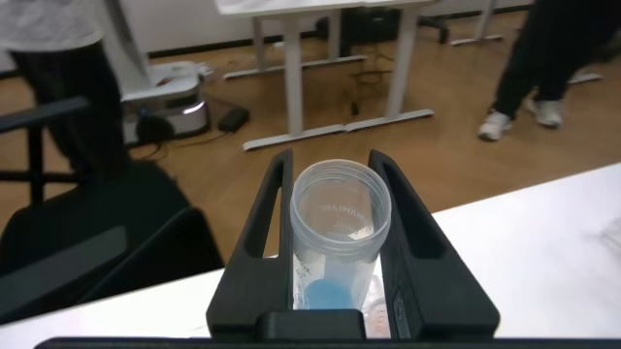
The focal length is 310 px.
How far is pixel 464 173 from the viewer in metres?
1.542

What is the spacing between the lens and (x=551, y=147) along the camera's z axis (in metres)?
1.681

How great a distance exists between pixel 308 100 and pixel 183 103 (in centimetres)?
79.5

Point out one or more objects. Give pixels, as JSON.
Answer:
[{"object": "open-topped tube", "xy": [339, 218]}]

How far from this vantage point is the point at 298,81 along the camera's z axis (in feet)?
5.029

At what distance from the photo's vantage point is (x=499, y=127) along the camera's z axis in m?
1.705

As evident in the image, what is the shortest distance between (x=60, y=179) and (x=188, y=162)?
2.580ft

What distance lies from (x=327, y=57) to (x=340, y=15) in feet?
1.149

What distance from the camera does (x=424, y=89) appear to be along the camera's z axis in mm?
2199

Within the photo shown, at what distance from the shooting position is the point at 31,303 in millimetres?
401

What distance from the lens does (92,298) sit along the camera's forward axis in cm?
42.5

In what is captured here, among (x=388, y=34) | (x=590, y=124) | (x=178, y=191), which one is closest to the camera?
(x=178, y=191)

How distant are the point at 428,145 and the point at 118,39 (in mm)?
1635

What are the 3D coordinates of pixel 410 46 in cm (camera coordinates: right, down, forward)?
(53.7, -64.7, 158.1)

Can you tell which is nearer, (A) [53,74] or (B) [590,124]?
(A) [53,74]

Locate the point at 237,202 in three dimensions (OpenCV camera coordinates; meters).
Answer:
(-0.306, 0.129, 1.420)

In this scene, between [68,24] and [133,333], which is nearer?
[133,333]

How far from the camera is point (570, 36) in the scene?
145.9cm
